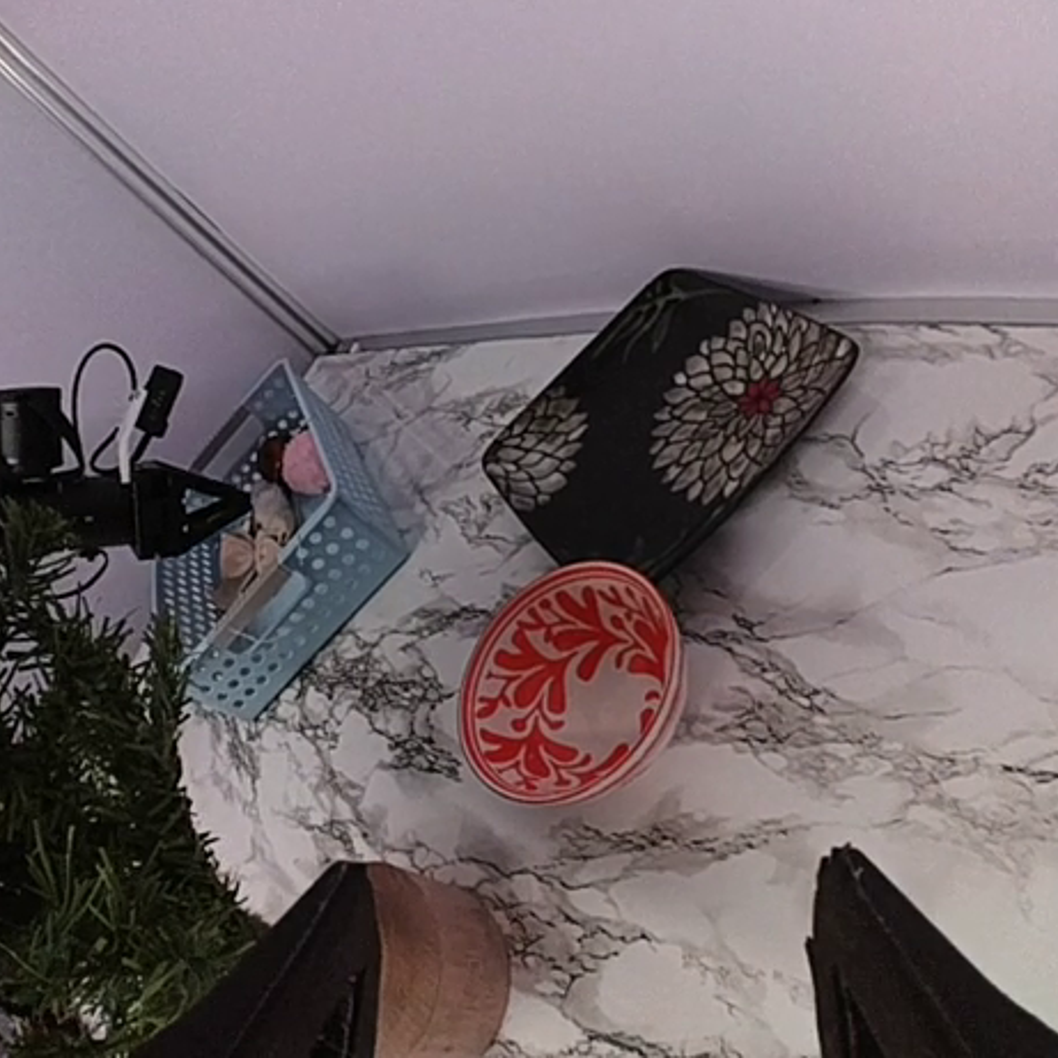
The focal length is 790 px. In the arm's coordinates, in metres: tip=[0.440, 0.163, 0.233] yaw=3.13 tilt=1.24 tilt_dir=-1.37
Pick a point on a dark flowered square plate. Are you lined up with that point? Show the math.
Dark flowered square plate: pixel (650, 437)
Where the gripper would land if lowered straight down: (914, 984)
Error right in the image ≈ -0.085 m
Error up in the image ≈ 0.316 m
Image right, in the arm's axes = (cos(yaw), sin(yaw)) = (cos(3.13), sin(3.13)) = (-1.000, 0.012)
Image up, in the arm's axes = (-sin(yaw), cos(yaw)) = (-0.012, -1.000)
Move = error right × image right + error up × image up = -0.085 × (-1.000, 0.012) + 0.316 × (-0.012, -1.000) = (0.081, -0.317) m
New position = tip + move = (0.440, 0.163) + (0.081, -0.317) = (0.521, -0.154) m
Length of the move = √(0.081² + (-0.317)²) = 0.327 m
Lined up (within 0.02 m)? 0.327 ≥ 0.02, so no
